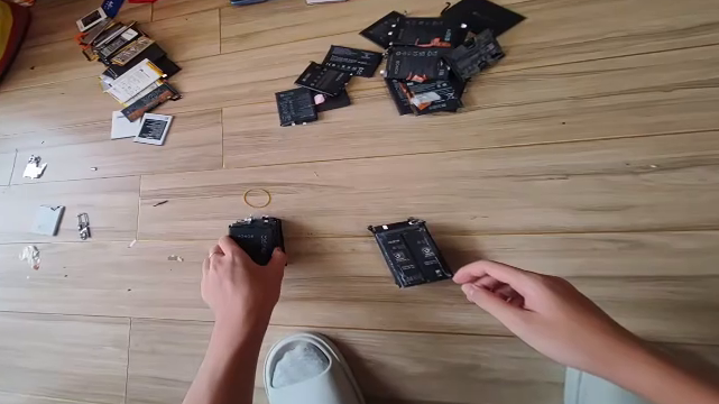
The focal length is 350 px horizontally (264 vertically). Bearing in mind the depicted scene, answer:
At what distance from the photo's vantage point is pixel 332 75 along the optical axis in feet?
1.781

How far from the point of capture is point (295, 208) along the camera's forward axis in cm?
54.7

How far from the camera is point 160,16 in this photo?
0.570 m

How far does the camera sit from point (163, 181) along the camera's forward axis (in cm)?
55.6

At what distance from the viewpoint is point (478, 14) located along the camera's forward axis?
0.551 m

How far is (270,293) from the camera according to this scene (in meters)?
0.438

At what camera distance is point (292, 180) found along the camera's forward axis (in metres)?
0.548

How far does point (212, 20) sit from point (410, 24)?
0.382m

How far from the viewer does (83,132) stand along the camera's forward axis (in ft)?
1.844

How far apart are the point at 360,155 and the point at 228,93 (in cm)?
27.1

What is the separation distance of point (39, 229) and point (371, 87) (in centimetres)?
70.5

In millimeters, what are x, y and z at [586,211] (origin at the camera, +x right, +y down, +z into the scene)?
(273, 5, 559)

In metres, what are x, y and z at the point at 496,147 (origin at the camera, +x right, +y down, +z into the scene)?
(0.184, -0.106, 0.557)

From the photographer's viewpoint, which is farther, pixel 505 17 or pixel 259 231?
pixel 505 17

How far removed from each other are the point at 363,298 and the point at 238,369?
0.217m

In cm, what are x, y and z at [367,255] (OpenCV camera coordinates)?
(0.4, 9.6, 55.0)

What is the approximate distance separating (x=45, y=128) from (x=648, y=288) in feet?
3.290

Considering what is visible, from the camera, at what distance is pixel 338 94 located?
1.781 feet

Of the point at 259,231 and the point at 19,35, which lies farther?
the point at 19,35

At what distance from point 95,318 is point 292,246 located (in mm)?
371

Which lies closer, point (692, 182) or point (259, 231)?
point (259, 231)
